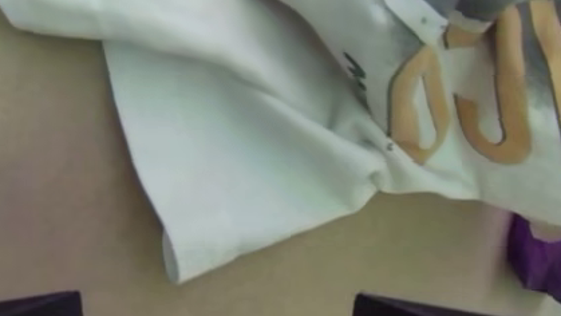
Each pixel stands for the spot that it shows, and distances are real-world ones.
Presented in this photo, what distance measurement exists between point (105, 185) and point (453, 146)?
6.13 inches

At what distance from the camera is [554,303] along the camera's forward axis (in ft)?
2.121

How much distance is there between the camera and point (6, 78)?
132 mm

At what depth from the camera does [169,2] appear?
14.9 cm

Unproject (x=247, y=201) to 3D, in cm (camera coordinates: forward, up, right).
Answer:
(18.8, -1.8, -1.4)

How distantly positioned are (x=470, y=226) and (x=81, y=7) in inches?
13.24

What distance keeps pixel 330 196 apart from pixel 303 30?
74mm

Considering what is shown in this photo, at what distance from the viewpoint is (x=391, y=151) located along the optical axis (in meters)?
0.200

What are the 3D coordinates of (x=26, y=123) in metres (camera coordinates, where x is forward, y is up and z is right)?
(0.139, 0.013, -0.085)

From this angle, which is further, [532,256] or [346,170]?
[532,256]

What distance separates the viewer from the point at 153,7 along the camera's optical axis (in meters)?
0.146

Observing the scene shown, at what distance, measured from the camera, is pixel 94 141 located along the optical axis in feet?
0.511

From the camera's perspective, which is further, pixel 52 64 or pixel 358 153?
pixel 358 153

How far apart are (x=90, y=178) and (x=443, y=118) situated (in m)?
0.152

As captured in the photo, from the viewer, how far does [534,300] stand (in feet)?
1.799

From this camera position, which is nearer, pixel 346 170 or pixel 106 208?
pixel 106 208

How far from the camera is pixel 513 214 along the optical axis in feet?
1.397

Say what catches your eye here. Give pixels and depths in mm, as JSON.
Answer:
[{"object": "shirt", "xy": [234, 125], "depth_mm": 181}]
